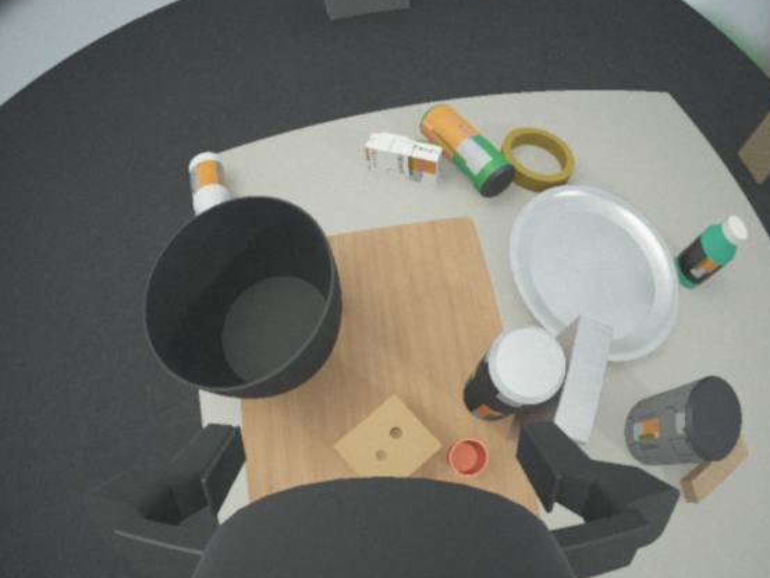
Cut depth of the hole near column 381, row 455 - 0.6 centimetres
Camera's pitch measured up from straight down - 25°
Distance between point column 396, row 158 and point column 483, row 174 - 10.4 centimetres
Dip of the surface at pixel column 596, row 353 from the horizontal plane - 0°
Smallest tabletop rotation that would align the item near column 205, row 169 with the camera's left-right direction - 67°
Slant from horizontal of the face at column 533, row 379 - 0°
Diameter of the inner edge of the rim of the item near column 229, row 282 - 16.3 centimetres
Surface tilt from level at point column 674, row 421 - 90°
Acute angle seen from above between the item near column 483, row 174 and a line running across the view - 59°
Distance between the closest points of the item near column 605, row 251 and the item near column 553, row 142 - 0.7 centimetres
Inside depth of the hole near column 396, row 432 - 1.3 centimetres
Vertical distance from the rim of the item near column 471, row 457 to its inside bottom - 4.1 centimetres
